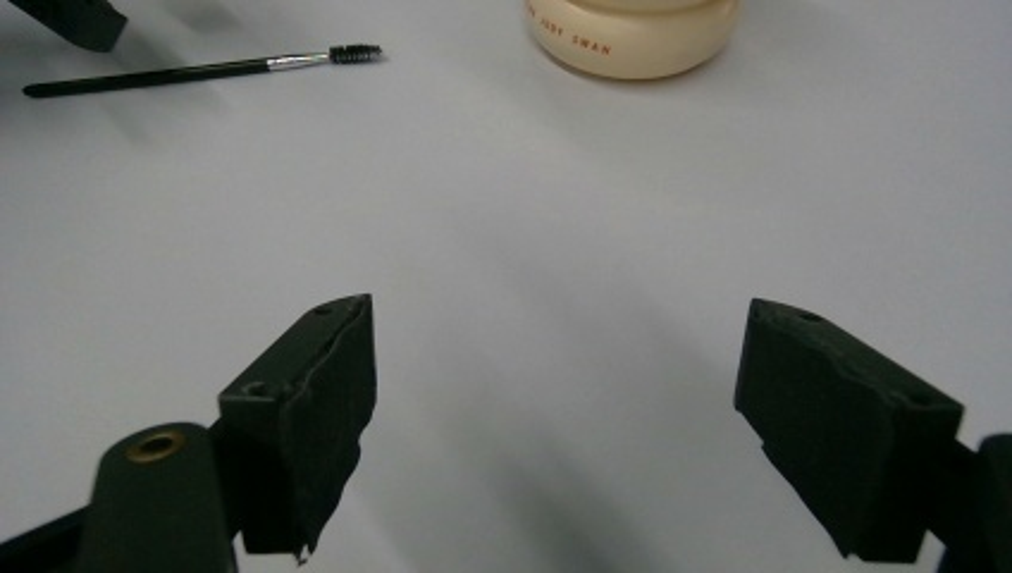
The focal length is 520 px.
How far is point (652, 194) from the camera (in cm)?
20.0
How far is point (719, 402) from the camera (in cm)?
15.3
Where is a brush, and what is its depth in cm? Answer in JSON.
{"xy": [192, 72], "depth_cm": 25.5}
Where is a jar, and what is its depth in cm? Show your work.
Location: (633, 37)
Edges: (535, 40), (729, 40)
Size in pixels = 729 - 535 = 194 px
Actual size ≈ 8.8 cm
Distance = focal length * actual size / size in pixels = 520 * 8.8 / 194 = 23.6 cm
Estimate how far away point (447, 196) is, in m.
0.204
